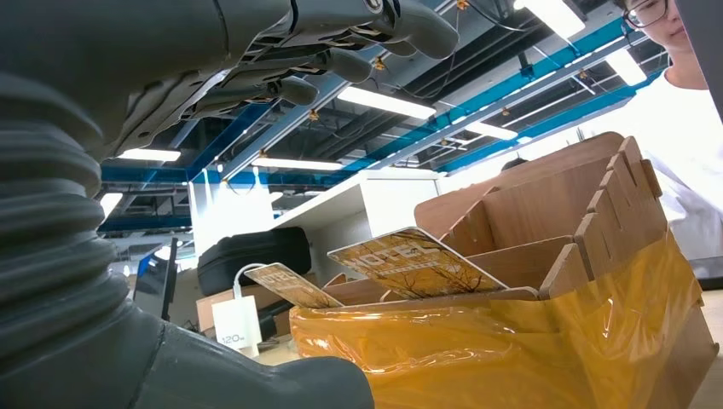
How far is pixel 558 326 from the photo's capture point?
0.113 meters

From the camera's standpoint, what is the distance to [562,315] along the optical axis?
0.113m

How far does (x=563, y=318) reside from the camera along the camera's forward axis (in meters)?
0.113
